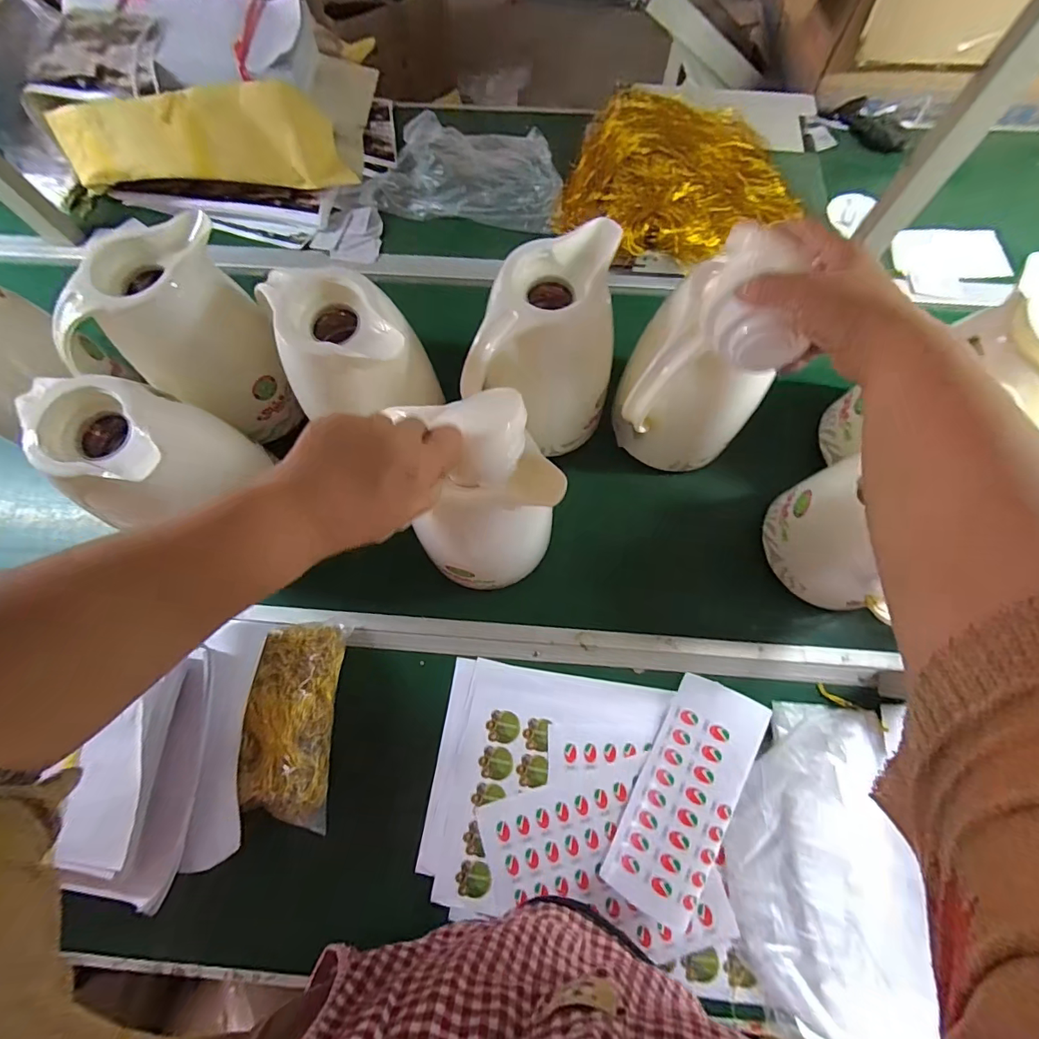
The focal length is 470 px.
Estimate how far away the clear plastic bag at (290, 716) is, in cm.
49.6
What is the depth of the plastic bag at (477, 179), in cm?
72.4
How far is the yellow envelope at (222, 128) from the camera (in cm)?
64.7
